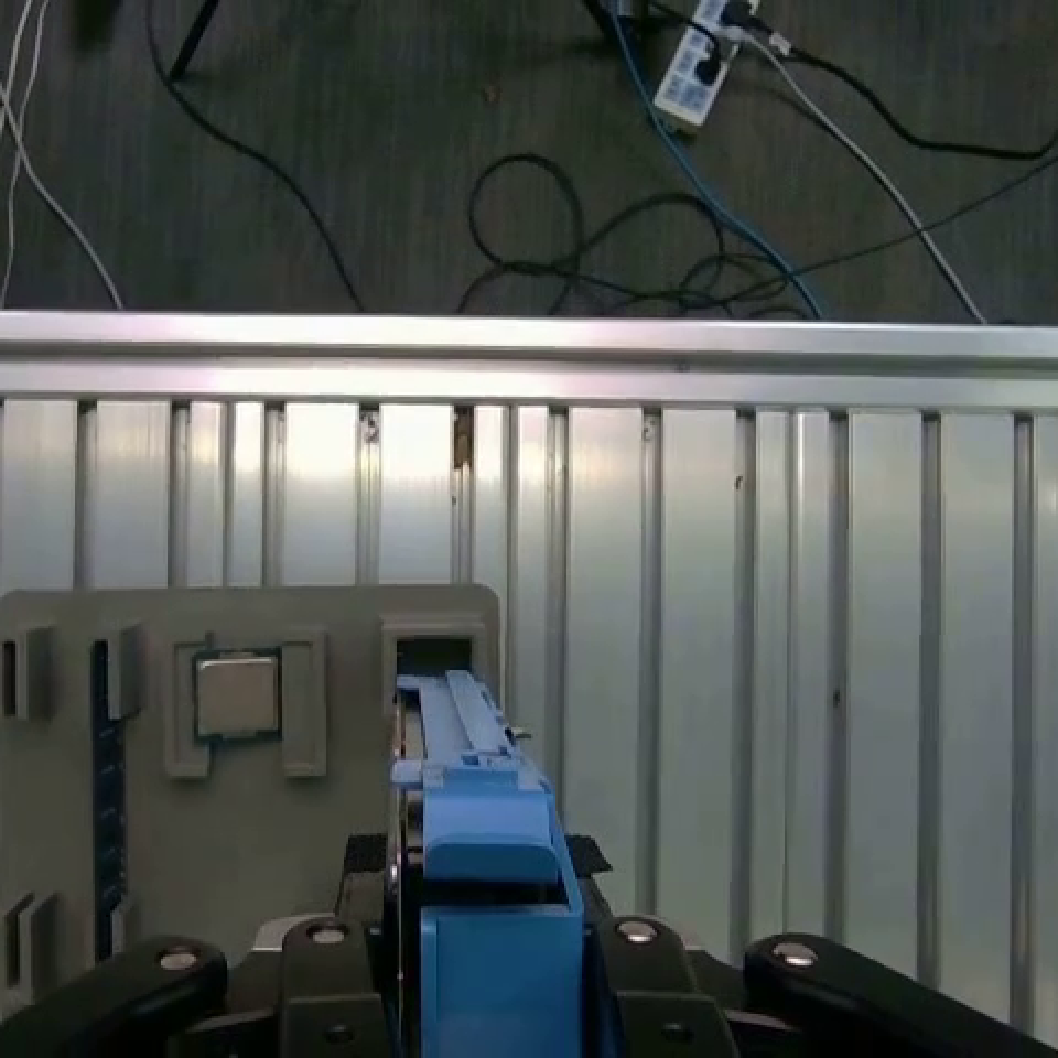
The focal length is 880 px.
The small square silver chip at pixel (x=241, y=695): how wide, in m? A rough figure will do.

0.03

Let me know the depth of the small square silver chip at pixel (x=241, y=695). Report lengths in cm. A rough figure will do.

35

